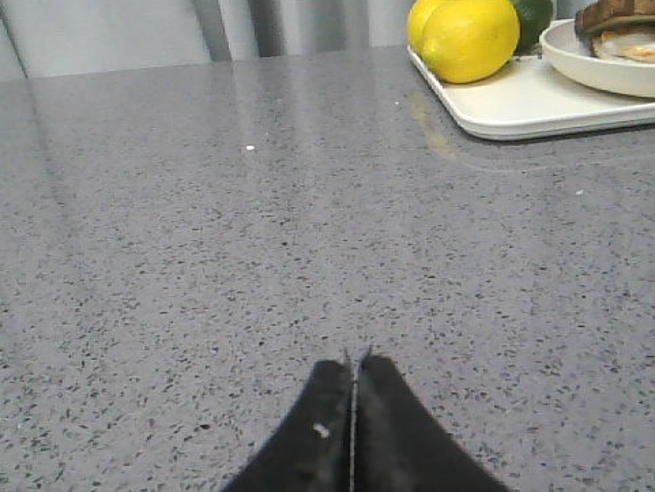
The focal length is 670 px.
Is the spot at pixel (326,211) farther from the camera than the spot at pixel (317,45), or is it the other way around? the spot at pixel (317,45)
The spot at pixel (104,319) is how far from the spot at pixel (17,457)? 0.073m
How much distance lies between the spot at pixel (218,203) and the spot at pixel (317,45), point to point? 0.386m
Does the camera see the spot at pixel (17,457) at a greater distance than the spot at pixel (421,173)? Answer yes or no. no
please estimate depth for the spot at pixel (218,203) 0.364m
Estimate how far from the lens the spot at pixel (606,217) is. 0.295m
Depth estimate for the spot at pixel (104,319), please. 0.272m
